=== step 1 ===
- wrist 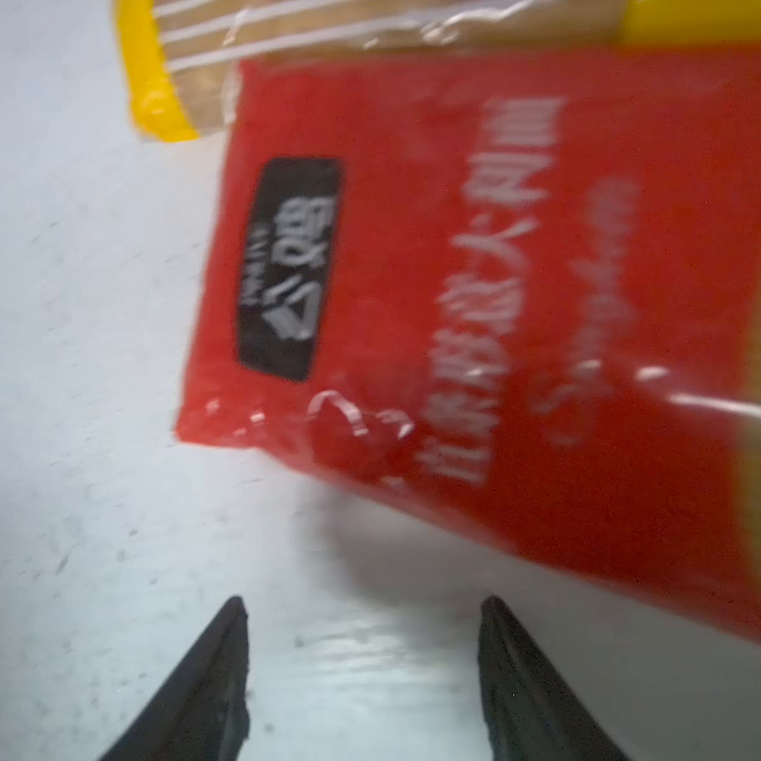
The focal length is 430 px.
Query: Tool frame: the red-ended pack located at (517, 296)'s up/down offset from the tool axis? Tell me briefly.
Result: 6.7 cm up relative to the gripper axis.
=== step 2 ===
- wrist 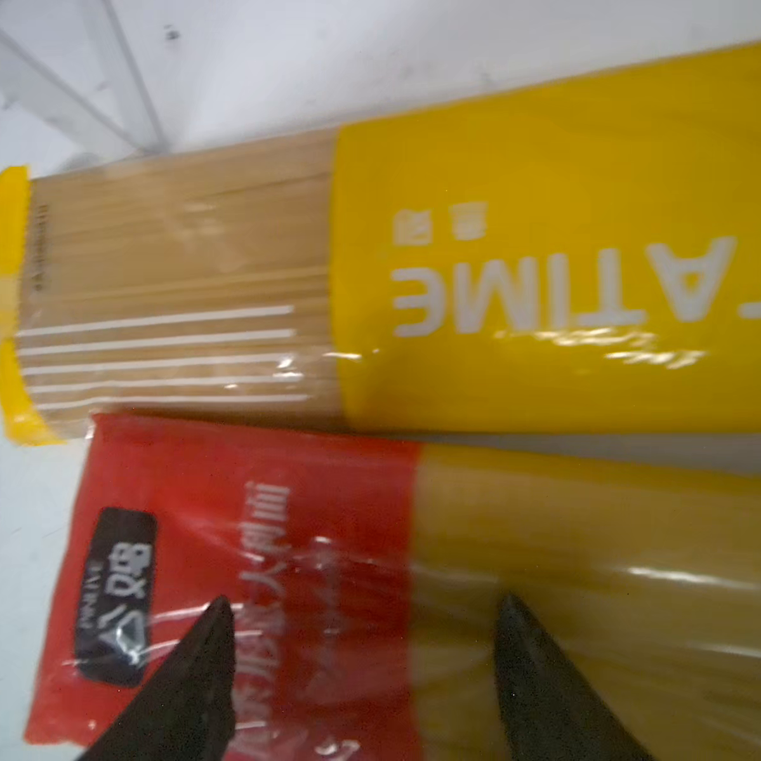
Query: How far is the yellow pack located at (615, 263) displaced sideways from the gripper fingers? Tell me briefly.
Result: Approximately 5.1 cm right.
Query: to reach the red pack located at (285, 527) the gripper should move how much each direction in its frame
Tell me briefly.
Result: Travel 1.7 cm left, 1.4 cm up and 1.1 cm forward.
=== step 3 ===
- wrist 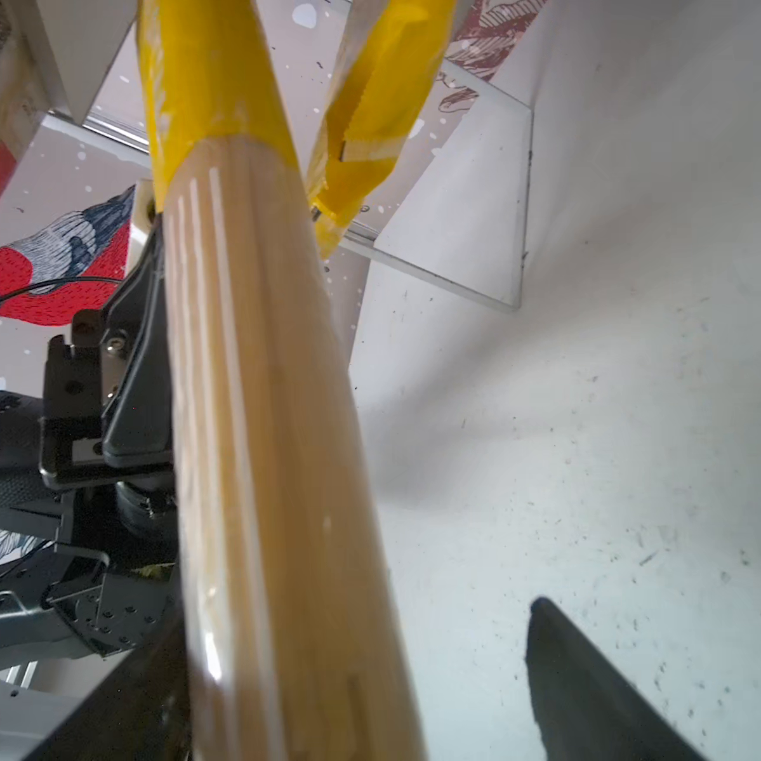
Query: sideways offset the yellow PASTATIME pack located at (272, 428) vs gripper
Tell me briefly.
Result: It's 1.5 cm left.
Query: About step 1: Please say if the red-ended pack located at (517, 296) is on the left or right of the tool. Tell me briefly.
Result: Right, as far as I can tell.
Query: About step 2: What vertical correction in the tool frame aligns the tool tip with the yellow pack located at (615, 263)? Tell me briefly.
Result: The yellow pack located at (615, 263) is 6.7 cm up.
